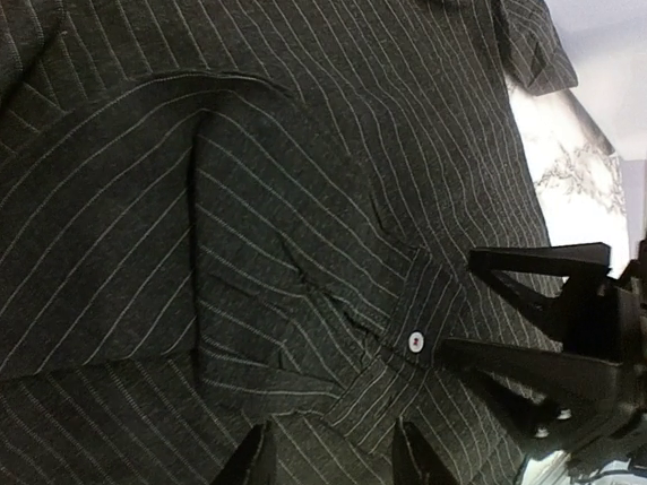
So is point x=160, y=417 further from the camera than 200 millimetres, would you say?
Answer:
no
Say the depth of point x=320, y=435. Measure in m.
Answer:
0.173 metres
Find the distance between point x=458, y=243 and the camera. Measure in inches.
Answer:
9.2 inches
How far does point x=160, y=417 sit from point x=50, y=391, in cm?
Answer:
4.6 centimetres
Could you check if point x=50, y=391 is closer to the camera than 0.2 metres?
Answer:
yes
